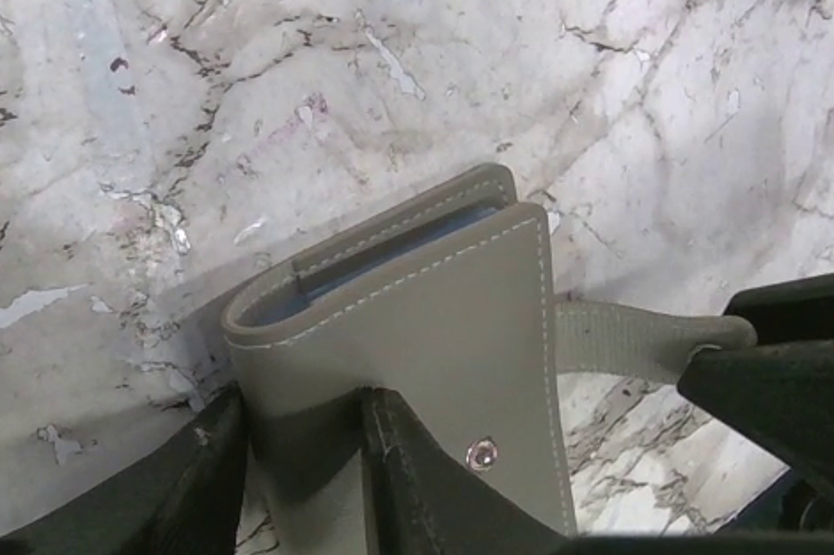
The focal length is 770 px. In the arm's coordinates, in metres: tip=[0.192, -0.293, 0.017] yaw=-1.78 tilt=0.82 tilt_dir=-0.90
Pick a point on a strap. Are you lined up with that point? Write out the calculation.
Strap: pixel (618, 339)
Where the gripper would land, going straight down: (303, 404)
Error right in the image ≈ 0.099 m
Error up in the image ≈ -0.005 m (as if seen from straight overhead; perspective puts the point's pixel above the landing spot)
Image right, in the arm's axes = (cos(yaw), sin(yaw)) = (cos(-1.78), sin(-1.78)) = (-0.208, -0.978)
Image up, in the arm's axes = (-sin(yaw), cos(yaw)) = (0.978, -0.208)
Move = error right × image right + error up × image up = 0.099 × (-0.208, -0.978) + (-0.005) × (0.978, -0.208) = (-0.025, -0.096) m
Goal = tip + move = (0.192, -0.293) + (-0.025, -0.096) = (0.167, -0.389) m
Length of the move = √((-0.025)² + (-0.096)²) = 0.099 m
Lined up (within 0.02 m)? 0.099 ≥ 0.02, so no
